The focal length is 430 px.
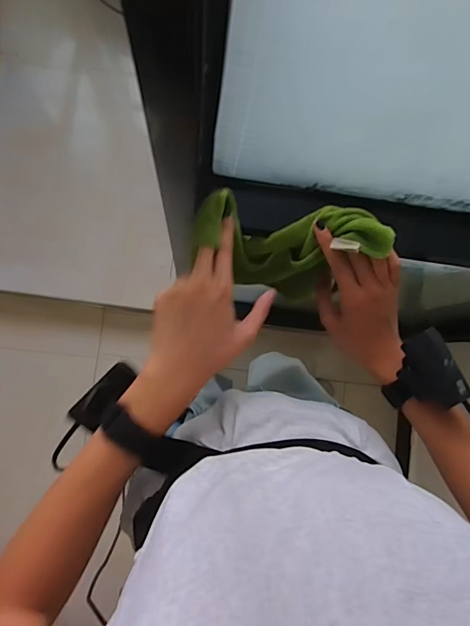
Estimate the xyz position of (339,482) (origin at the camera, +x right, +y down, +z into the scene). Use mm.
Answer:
(65, 105, 267)

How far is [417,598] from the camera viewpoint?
191 mm

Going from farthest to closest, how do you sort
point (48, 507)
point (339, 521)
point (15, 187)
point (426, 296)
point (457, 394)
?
point (15, 187)
point (426, 296)
point (457, 394)
point (48, 507)
point (339, 521)

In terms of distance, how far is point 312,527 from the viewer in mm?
234

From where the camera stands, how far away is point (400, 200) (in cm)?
41.8

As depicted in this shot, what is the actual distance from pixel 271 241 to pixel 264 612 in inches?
12.18

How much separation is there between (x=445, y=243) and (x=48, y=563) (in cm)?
129.8

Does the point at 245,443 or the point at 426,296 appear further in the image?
the point at 426,296

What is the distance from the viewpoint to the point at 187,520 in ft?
0.85

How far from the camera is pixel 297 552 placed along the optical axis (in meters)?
0.22

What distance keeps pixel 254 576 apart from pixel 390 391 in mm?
269

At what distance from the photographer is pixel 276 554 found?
0.23 metres

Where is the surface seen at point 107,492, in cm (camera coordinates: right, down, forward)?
(-10.6, 15.1, 36.1)

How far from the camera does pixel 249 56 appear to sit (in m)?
0.94

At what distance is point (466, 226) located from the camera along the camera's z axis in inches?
46.15

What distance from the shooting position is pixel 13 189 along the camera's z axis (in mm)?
1452

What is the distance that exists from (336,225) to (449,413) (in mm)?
203

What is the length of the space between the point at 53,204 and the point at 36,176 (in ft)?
0.35

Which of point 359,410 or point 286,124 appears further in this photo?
point 359,410

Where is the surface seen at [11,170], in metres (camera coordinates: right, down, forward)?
(-0.746, -0.473, 1.437)

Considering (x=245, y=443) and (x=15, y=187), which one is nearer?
(x=245, y=443)

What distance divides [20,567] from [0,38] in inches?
65.85

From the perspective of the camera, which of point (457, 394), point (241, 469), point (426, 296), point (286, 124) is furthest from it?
point (426, 296)
